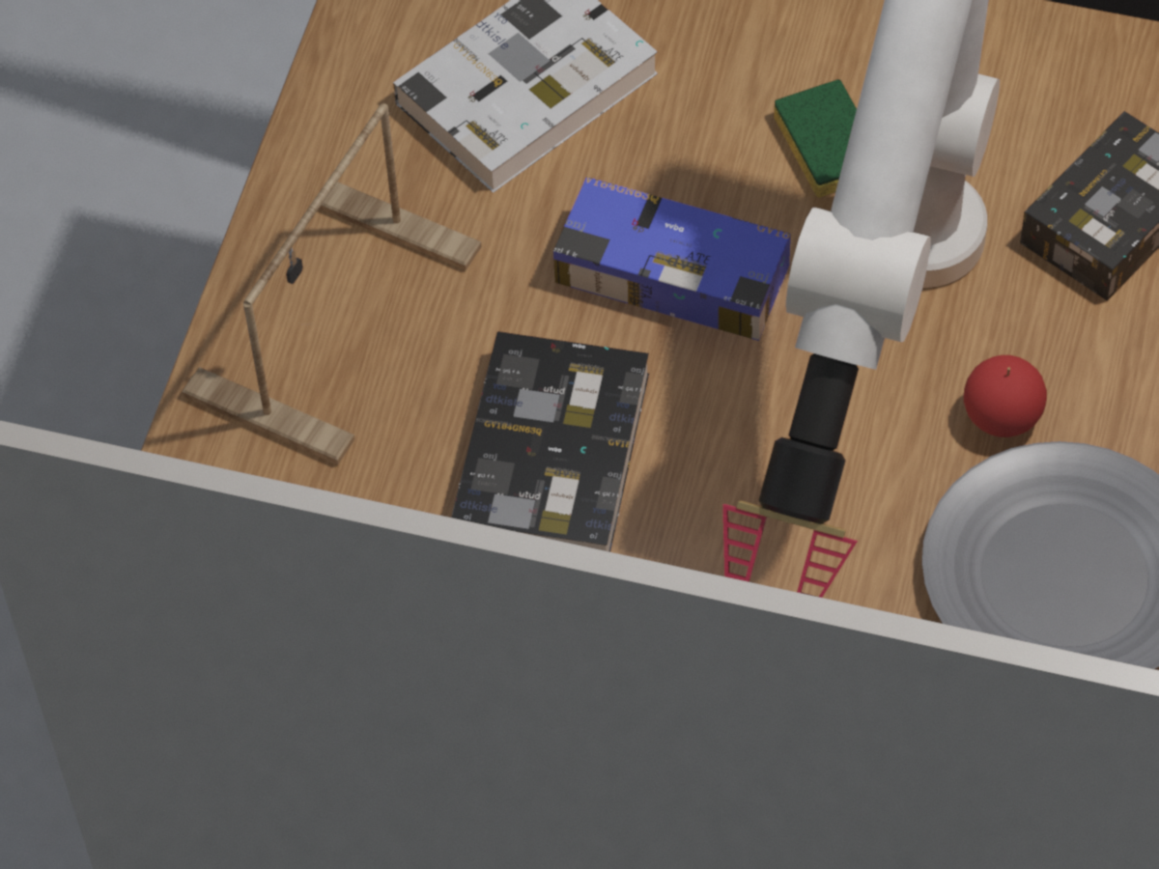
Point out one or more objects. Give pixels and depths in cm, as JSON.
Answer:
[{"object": "box", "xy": [1101, 210], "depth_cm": 320.5}, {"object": "book", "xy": [553, 439], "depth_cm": 310.8}]

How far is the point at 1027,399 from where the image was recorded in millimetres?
3088

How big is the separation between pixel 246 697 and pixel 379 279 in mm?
484

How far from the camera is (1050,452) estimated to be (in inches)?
122.18

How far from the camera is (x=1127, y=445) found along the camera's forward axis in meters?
3.129

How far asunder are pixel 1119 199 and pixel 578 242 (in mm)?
490

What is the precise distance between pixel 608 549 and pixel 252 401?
1.150 ft

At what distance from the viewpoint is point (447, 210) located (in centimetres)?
328.6

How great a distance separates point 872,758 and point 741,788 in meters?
0.143

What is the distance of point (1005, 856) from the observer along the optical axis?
9.230ft

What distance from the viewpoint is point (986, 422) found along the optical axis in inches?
122.04

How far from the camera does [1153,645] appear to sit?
3003 mm

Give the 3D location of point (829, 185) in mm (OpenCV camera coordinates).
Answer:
(229, -228, 3270)

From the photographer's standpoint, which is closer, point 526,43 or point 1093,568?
point 1093,568

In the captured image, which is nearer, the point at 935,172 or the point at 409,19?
the point at 935,172

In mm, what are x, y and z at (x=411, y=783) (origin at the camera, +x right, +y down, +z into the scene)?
(-140, 293, 2987)

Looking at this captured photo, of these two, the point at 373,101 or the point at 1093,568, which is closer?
the point at 1093,568

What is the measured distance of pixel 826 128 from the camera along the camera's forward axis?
129.65 inches
